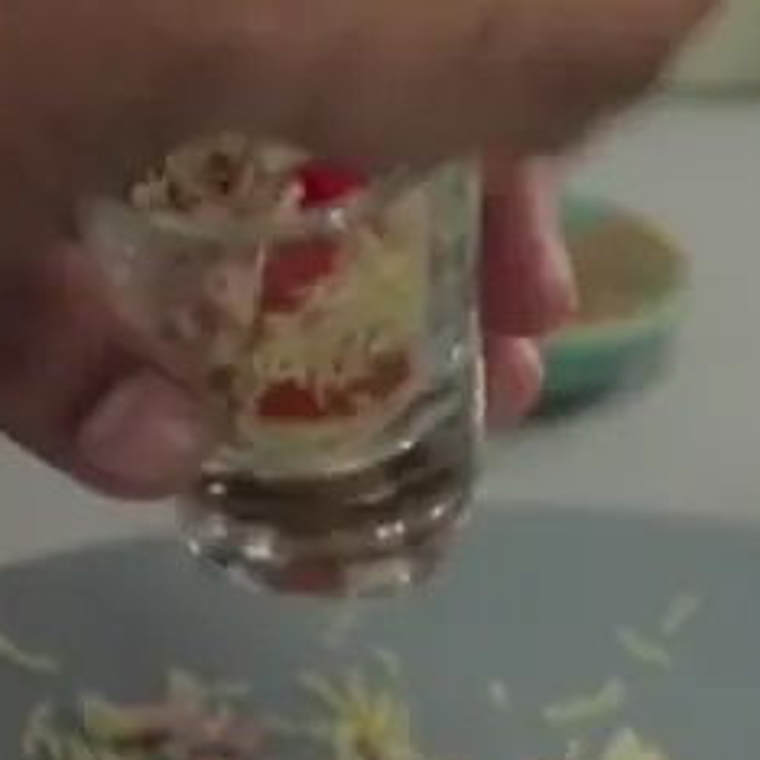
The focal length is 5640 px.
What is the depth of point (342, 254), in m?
0.66
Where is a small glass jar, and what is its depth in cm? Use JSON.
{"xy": [313, 358], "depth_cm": 67.3}
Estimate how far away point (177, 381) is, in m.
0.68
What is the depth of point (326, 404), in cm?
68.1
